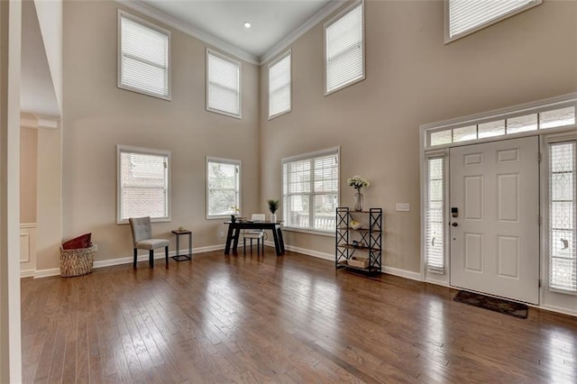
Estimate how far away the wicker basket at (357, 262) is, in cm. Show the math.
Edges: (347, 259), (368, 264)
Physical size: about 38.5 cm
Size in the image = sqrt((368 - 347)^2 + (264 - 259)^2) = 22 px
Focal length: about 260 px
Depth = focal length * physical size / size in the image = 260 * 38.5 / 22 = 455.0 cm
